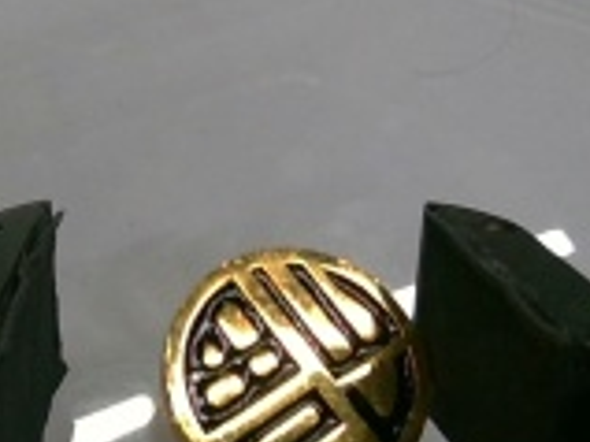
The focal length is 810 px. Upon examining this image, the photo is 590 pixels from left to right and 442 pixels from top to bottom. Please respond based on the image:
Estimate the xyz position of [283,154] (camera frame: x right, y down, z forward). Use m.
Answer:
(-0.003, -0.013, 0.164)

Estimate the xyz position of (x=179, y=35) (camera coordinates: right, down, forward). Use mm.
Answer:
(-25, -40, 174)

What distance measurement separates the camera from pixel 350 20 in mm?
184

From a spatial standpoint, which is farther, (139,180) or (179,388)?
(139,180)

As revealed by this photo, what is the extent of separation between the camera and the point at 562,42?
0.191 meters

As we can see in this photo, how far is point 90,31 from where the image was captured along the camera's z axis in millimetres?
171

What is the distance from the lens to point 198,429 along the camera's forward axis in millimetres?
93

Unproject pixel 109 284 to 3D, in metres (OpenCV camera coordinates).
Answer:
(-0.034, 0.012, 0.146)

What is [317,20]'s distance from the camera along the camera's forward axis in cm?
18.2

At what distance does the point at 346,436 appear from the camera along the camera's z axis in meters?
0.091

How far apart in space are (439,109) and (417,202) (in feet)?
0.078

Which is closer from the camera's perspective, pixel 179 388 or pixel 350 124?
pixel 179 388

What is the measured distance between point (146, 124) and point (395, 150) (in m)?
0.051

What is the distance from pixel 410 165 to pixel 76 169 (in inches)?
2.65

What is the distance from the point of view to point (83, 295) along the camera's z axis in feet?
0.472

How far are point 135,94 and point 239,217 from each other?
0.115 ft

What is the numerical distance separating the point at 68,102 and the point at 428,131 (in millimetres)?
75

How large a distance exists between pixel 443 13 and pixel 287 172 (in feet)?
0.189

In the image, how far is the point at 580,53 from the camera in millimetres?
190

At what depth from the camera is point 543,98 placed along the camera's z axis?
182 mm
